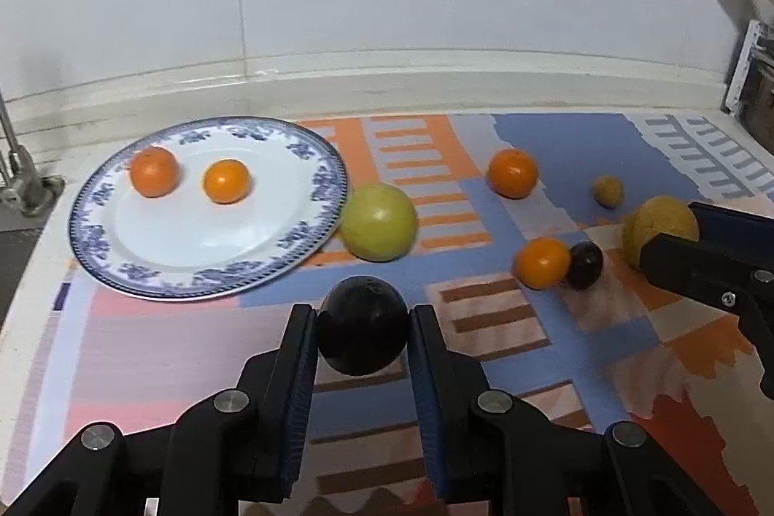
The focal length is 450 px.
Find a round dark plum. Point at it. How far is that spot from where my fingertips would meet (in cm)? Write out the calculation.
Where the fingertips would meet: at (360, 320), depth ≈ 13.1 cm
Round dark plum: at (364, 325), depth ≈ 11.0 cm
Ahead = object depth - fingertip depth = 11.0 - 13.1 = -2.1 cm
Right of the fingertips ≈ 0.1 cm
Down from the fingertips ≈ -0.4 cm
Total distance = √(ahead² + right² + down²) = √((-2.1)² + 0.1² + (-0.4)²) = 2.1 cm
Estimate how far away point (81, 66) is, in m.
0.37
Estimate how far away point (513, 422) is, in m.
0.07
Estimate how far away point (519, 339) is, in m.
0.24
